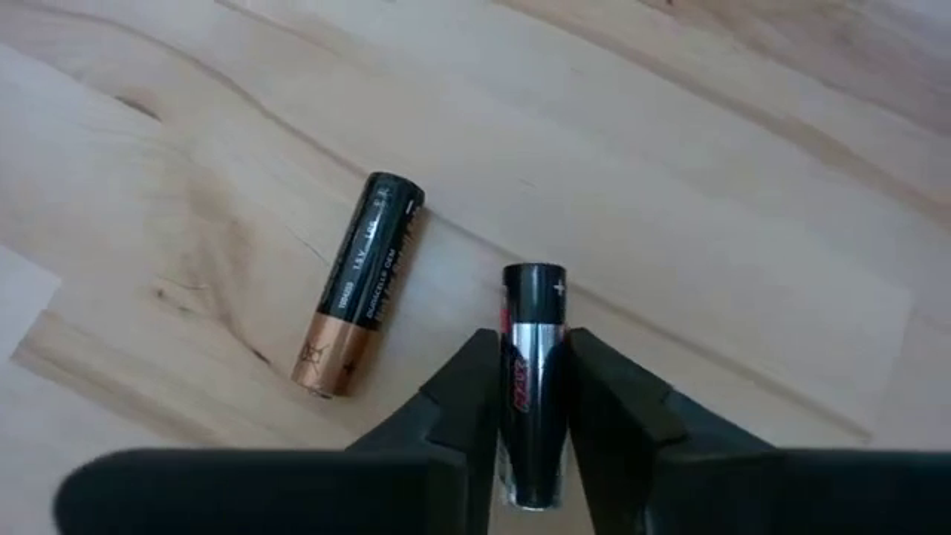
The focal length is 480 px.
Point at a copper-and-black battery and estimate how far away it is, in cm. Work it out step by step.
Position in the image: (357, 283)
Opposite edges: (318, 392), (401, 177)
Span in pixels = √((401 - 318)² + (392 - 177)²) = 230 px
Physical span ≈ 4.9 cm
Depth = focal length × physical span / span in pixels = 480 × 4.9 / 230 = 10.2 cm
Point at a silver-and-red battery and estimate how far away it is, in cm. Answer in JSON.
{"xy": [531, 320], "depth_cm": 9.4}
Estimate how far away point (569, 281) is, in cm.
11.3
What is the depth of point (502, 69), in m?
0.121
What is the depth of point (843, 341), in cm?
11.4
